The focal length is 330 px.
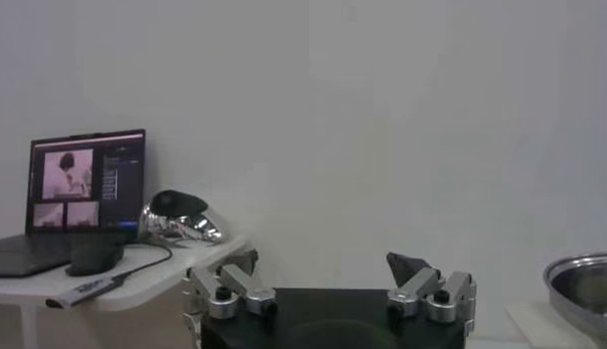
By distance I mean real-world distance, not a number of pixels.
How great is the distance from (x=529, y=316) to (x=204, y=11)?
0.802 metres

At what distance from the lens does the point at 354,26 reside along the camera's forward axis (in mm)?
660

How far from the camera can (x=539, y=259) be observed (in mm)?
584

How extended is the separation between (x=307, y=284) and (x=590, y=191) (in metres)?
0.549

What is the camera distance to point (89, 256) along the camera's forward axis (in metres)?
0.532

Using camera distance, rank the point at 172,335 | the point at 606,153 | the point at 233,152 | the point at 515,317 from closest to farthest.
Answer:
the point at 515,317 → the point at 606,153 → the point at 233,152 → the point at 172,335

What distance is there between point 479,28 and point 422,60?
0.113 meters

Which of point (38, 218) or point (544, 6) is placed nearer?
point (544, 6)

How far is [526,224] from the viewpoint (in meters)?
0.586

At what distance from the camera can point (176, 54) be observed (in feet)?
2.534

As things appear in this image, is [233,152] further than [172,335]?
No

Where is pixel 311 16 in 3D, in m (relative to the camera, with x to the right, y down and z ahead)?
(0.017, -0.326, 0.684)

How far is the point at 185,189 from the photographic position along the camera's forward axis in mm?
774

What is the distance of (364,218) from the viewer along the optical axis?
66.5 centimetres

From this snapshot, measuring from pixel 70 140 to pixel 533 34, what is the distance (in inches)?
41.05

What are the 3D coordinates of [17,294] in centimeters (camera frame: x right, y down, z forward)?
(-39.7, 16.6, 46.3)

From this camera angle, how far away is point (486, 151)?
23.61 inches

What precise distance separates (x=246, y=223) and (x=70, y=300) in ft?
1.226

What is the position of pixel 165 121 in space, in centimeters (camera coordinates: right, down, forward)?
(-32.5, -12.5, 78.4)

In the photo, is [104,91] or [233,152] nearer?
[233,152]

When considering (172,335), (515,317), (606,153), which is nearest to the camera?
(515,317)

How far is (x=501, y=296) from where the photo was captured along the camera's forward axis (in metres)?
0.604

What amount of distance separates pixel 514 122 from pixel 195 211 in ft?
2.086
